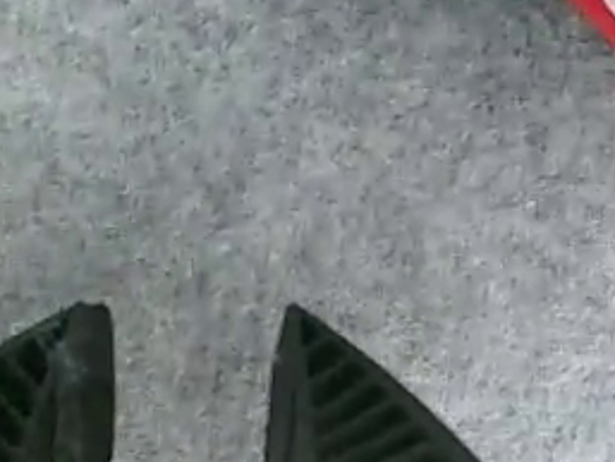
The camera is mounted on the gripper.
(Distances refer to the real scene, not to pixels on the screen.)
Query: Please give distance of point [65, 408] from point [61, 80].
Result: 11 cm
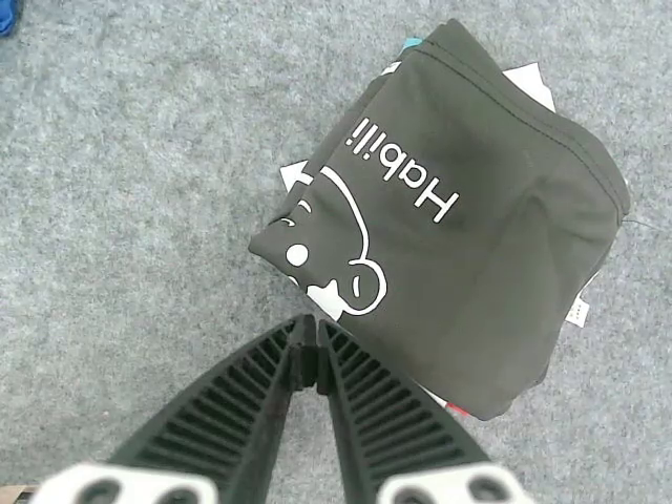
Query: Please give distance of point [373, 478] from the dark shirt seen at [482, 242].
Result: 19 cm
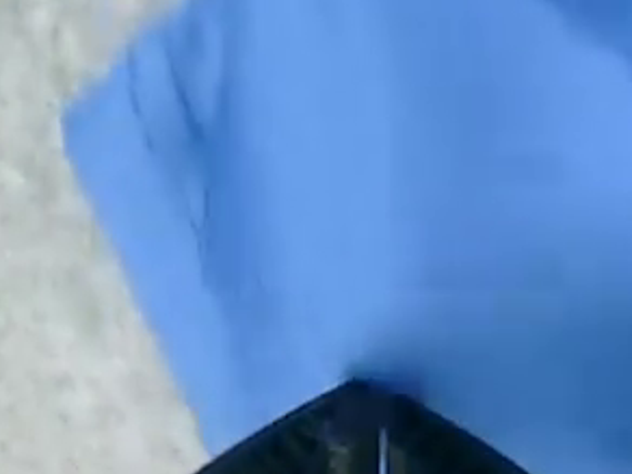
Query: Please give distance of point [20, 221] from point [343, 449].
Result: 6 cm
